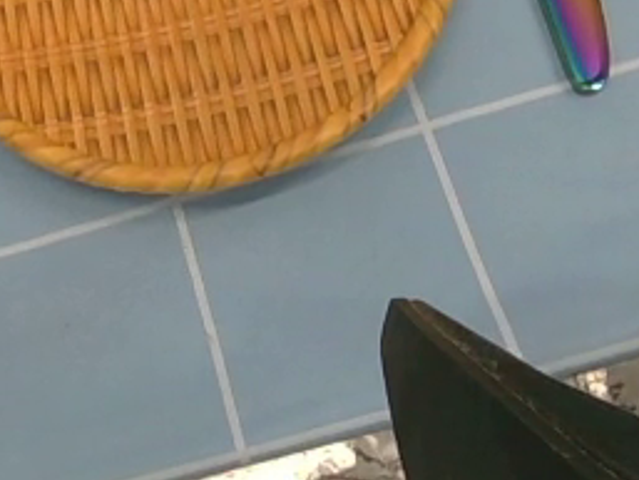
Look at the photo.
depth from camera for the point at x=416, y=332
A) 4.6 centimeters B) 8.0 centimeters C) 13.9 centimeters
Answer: C
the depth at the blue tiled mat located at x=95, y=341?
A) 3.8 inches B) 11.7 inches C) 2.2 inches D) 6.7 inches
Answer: B
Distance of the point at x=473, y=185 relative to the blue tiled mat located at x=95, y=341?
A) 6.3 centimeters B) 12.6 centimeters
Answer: B
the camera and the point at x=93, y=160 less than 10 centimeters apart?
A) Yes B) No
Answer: B
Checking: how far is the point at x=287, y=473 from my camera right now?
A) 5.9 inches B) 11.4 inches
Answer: B
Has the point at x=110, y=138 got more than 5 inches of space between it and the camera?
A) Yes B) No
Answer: A
